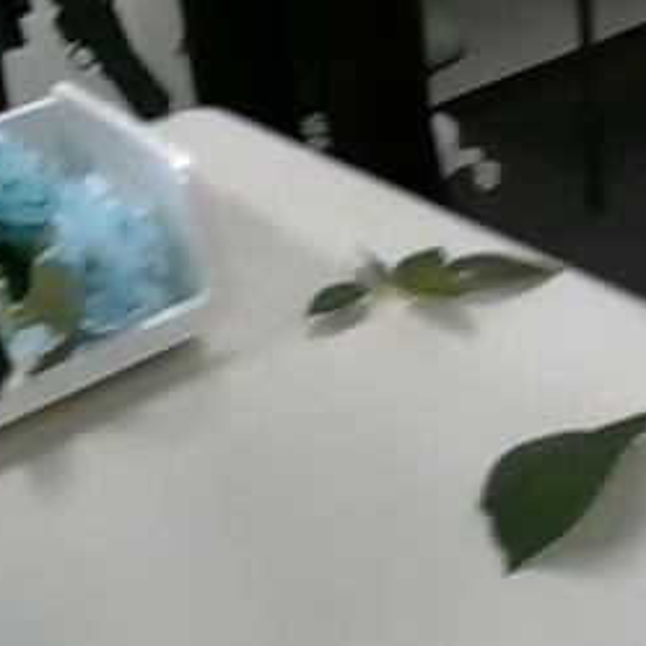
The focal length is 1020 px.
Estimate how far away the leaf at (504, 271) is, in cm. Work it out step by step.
Real size ≈ 6.3 cm
Edge pixels: (458, 275), (559, 267)
Size in the image = √((559 - 458)² + (275 - 267)²) = 101 px
Depth = focal length × real size / size in the image = 1020 × 6.3 / 101 = 63.6 cm
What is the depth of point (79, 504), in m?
0.539
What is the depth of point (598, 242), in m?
2.048
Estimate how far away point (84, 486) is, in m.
0.551
